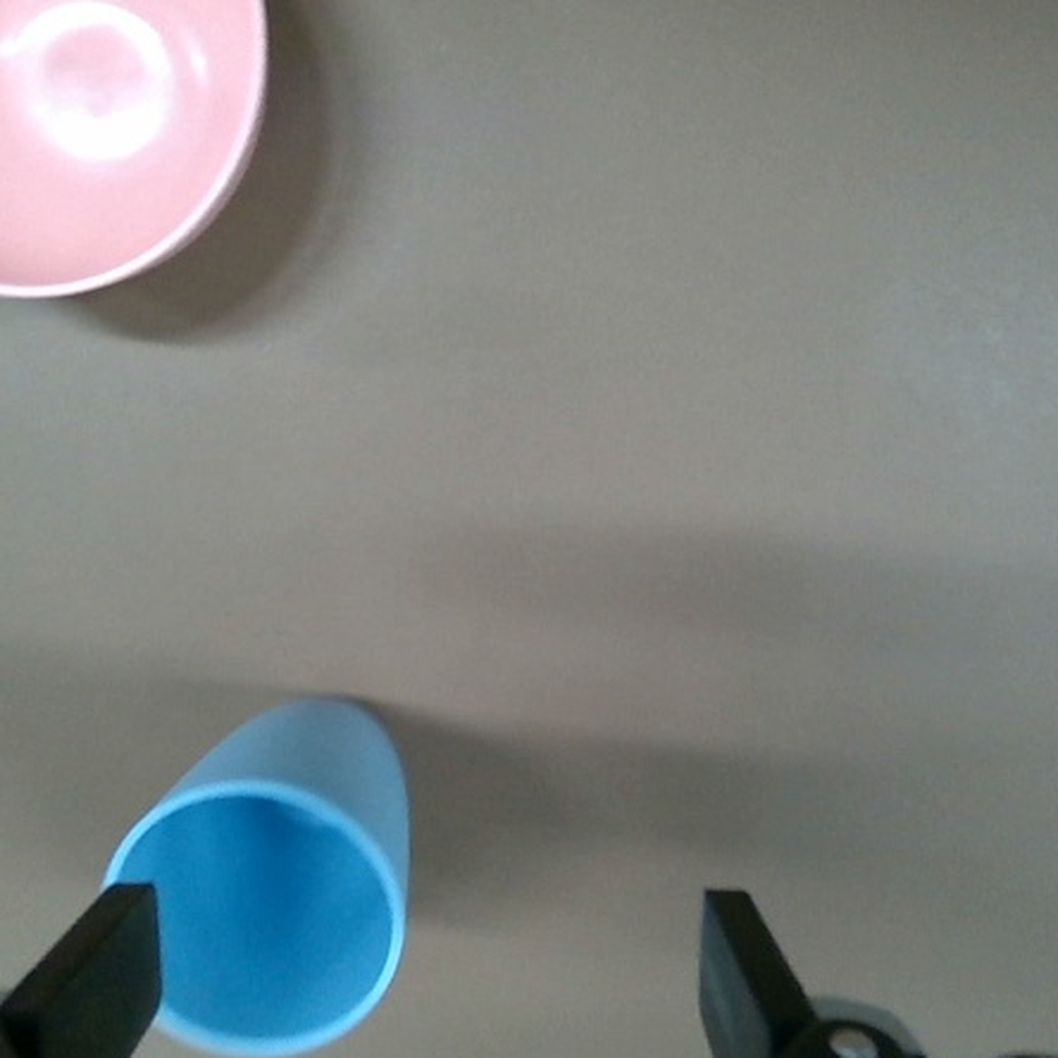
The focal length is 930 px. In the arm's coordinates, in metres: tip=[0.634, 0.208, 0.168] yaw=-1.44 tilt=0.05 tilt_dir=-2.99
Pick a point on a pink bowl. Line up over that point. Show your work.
Pink bowl: at (25, 148)
Spot straight below the gripper: (464, 662)
Gap right in the picture ≈ -0.138 m
Gap up in the picture ≈ 0.173 m
Picture right, in the arm's axes = (cos(yaw), sin(yaw)) = (cos(-1.44), sin(-1.44)) = (0.130, -0.991)
Picture up, in the arm's axes = (-sin(yaw), cos(yaw)) = (0.991, 0.130)
Move = gap right · picture right + gap up · picture up = -0.138 · (0.130, -0.991) + 0.173 · (0.991, 0.130) = (0.154, 0.159) m
New position = tip + move = (0.634, 0.208) + (0.154, 0.159) = (0.788, 0.367) m
Length of the move = √(0.154² + 0.159²) = 0.221 m
Lined up before moving (within 0.02 m)? 0.221 ≥ 0.02, so no
